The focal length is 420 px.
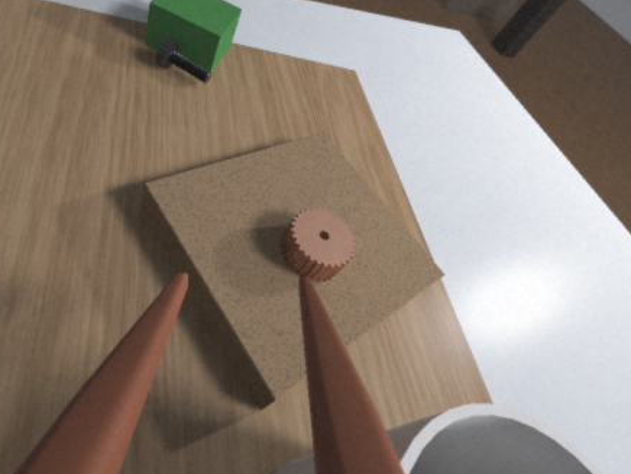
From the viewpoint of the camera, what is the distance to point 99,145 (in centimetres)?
25.4

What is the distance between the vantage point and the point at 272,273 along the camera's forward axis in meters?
0.235

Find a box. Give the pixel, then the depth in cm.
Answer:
(249, 268), 23.0 cm

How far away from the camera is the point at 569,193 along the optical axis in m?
0.479

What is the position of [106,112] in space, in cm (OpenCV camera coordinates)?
(-14.7, -8.8, 27.1)

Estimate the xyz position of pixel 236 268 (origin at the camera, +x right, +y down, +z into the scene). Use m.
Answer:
(-0.044, 0.017, 0.226)

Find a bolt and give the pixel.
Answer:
(171, 57)

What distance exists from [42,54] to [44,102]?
0.051m

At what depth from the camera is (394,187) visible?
0.360 meters

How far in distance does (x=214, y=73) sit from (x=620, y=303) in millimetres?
403

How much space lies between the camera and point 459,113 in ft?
1.579

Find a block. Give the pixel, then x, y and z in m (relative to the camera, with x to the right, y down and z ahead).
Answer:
[193,23], at (-0.096, -0.167, 0.305)

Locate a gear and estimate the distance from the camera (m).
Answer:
[317, 244], 0.235 m

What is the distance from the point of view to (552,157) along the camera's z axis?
51.2cm

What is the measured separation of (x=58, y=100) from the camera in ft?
0.848

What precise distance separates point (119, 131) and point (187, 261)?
0.386ft

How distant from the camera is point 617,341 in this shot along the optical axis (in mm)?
371
